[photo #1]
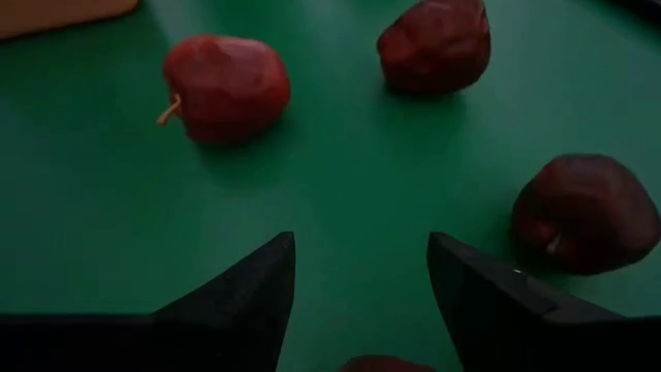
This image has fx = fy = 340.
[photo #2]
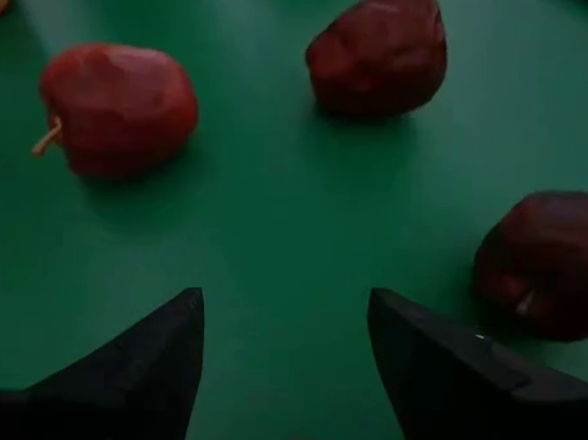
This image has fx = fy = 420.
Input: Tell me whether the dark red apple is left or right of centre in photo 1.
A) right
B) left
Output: A
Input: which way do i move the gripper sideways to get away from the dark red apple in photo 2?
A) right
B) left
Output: B
